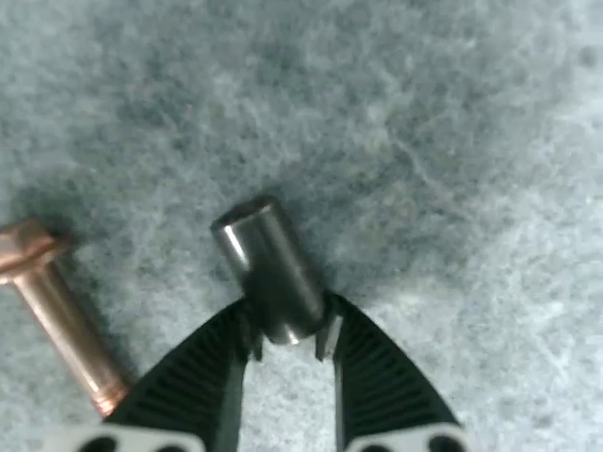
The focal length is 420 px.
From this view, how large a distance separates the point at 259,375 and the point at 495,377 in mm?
67

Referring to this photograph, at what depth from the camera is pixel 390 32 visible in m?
0.09

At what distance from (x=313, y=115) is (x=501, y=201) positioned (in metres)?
0.05

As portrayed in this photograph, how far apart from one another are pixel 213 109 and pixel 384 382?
0.07 metres

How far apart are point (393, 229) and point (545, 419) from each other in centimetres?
8.2

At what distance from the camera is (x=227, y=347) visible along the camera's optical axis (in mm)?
98

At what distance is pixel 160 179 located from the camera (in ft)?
0.31

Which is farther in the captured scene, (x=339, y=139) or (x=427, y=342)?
(x=427, y=342)

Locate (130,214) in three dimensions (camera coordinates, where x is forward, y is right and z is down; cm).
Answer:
(9.5, -4.0, -0.3)

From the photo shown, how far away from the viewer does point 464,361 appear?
0.12 m

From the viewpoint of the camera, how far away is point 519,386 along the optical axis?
124mm

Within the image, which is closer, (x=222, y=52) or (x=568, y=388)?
(x=222, y=52)

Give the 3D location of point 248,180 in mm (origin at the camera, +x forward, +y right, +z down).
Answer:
(95, -14, -10)

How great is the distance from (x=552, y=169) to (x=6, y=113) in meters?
0.12

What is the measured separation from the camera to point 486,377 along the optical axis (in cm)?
12.2

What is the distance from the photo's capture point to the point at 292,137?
0.09 m

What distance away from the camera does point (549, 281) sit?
0.12m

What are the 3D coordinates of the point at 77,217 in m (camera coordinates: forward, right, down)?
(0.094, -0.052, -0.002)

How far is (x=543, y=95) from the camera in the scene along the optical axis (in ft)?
0.32

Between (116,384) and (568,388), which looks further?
(568,388)

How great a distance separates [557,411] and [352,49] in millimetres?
121
